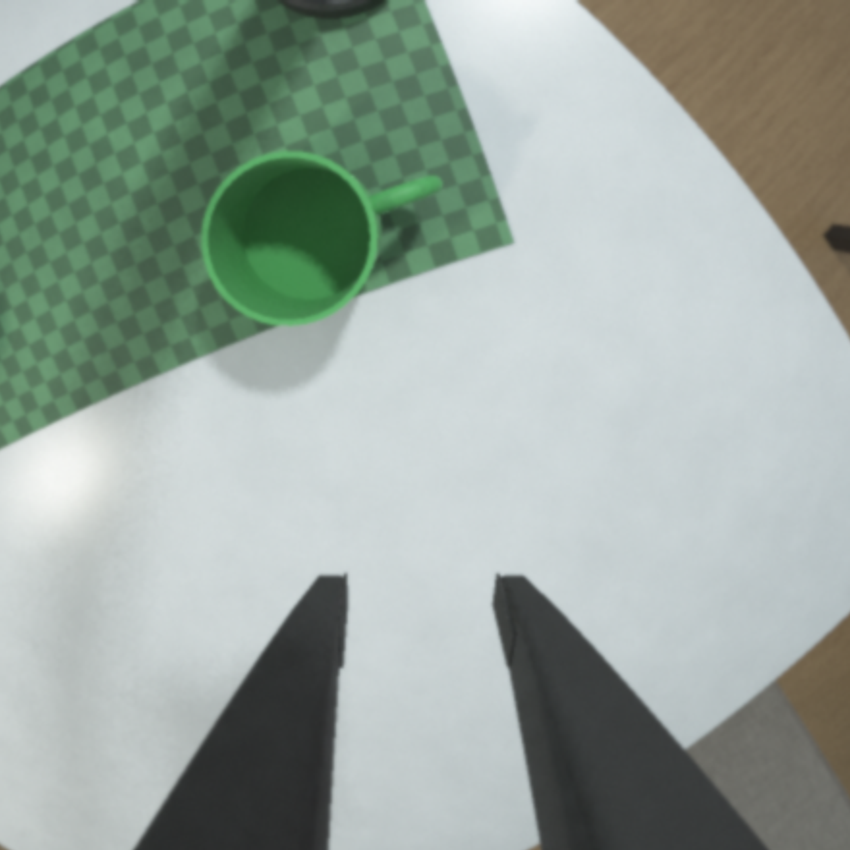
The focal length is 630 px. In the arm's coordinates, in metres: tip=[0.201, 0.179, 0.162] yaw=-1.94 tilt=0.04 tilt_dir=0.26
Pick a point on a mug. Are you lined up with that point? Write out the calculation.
Mug: at (296, 236)
Spot straight below the gripper: (407, 351)
Gap right in the picture ~ -0.065 m
Gap up in the picture ~ 0.069 m
Picture right, in the arm's axes = (cos(yaw), sin(yaw)) = (cos(-1.94), sin(-1.94)) = (-0.361, -0.933)
Picture up, in the arm's axes = (-sin(yaw), cos(yaw)) = (0.933, -0.361)
Move = gap right * picture right + gap up * picture up = -0.065 * (-0.361, -0.933) + 0.069 * (0.933, -0.361) = (0.088, 0.036) m
New position = tip + move = (0.201, 0.179) + (0.088, 0.036) = (0.289, 0.215) m
Length of the move = sqrt(0.088**2 + 0.036**2) = 0.095 m
Lined up (within 0.02 m)? 0.095 >= 0.02, so no
